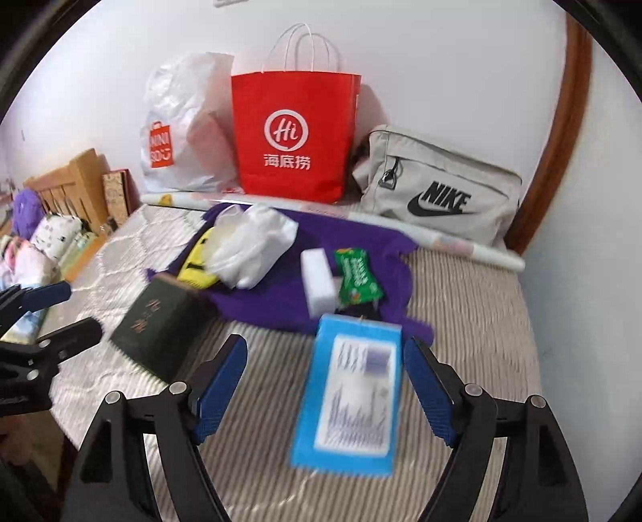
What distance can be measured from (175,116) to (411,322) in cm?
54.4

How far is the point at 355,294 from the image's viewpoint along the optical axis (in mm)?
327

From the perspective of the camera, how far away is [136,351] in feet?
0.647

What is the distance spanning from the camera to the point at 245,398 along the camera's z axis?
242mm

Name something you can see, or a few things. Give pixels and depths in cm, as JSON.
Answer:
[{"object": "blue tissue pack", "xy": [349, 394], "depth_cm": 20.2}]

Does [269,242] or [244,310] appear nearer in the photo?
[244,310]

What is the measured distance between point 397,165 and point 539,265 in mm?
453

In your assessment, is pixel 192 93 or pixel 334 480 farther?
pixel 192 93

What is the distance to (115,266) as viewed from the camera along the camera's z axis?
1.158ft

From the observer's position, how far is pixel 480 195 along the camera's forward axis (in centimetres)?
38.0

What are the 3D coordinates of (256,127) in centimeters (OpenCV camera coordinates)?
(-13.3, -27.9, 39.9)

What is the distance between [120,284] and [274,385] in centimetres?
33.1

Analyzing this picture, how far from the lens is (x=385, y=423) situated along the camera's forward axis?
0.605 feet

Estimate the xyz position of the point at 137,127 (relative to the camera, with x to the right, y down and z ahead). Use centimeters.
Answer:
(-59.3, -45.6, 50.2)

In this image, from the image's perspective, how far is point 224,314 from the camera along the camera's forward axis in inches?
11.74

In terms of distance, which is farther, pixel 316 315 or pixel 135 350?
pixel 316 315

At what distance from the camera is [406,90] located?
39.2 centimetres

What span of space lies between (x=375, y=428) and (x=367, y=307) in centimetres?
16.3
